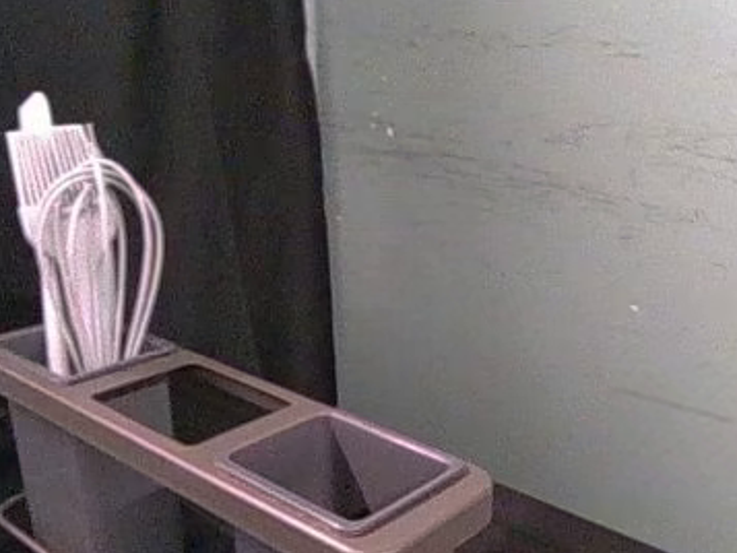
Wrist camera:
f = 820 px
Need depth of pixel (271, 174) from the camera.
100.3 cm
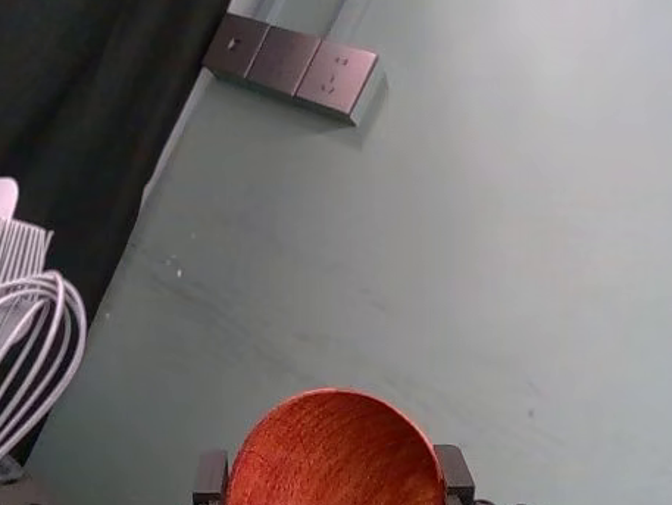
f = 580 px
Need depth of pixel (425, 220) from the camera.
72.5 cm
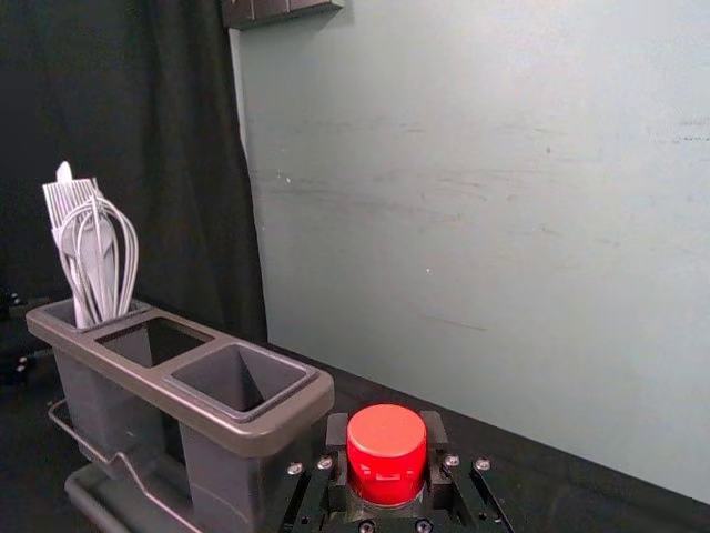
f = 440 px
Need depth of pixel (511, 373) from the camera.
72.8 cm
